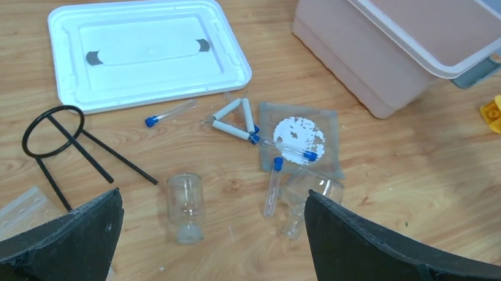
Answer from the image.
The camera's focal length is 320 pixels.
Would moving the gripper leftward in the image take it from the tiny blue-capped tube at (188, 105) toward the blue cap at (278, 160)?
no
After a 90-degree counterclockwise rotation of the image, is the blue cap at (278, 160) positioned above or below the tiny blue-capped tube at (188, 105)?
above
